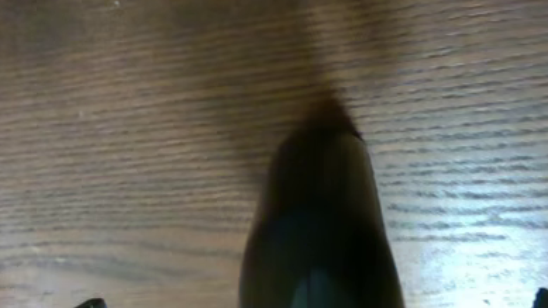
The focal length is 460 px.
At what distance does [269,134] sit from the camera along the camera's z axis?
0.146 meters

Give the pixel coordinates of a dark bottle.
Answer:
[319, 256]

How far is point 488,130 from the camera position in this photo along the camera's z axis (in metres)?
0.138

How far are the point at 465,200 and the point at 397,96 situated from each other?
0.043 metres

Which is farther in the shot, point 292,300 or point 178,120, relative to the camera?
point 178,120

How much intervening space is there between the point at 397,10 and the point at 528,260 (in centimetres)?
9.9

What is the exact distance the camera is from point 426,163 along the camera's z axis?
14.5 cm

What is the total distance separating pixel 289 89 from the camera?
140 millimetres

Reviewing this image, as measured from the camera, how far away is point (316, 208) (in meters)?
0.093

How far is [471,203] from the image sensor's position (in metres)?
0.148

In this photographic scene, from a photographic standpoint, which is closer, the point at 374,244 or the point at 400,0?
the point at 374,244

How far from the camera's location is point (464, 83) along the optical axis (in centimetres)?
13.3

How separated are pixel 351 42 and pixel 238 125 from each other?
0.043 m

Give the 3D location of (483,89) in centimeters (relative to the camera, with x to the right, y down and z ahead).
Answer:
(6.3, -1.9, 13.3)

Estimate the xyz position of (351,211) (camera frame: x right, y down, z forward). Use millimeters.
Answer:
(16, 12, 92)

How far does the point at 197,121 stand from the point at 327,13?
52mm

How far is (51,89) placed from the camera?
0.488 ft
